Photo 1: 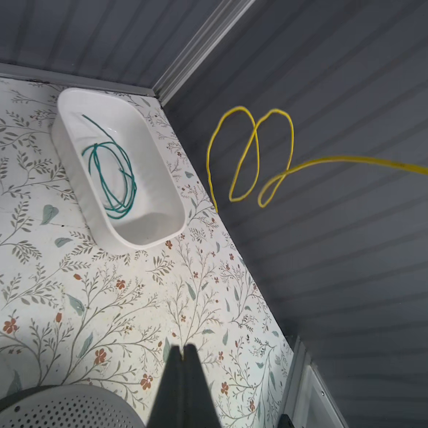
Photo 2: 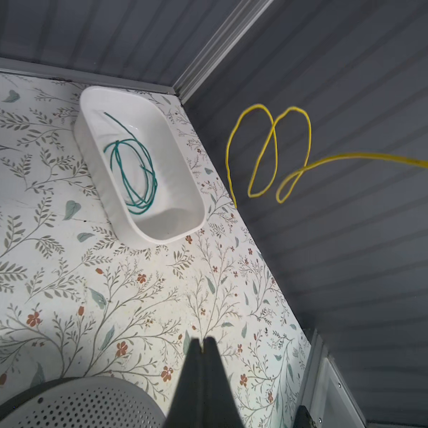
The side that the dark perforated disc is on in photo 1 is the left.
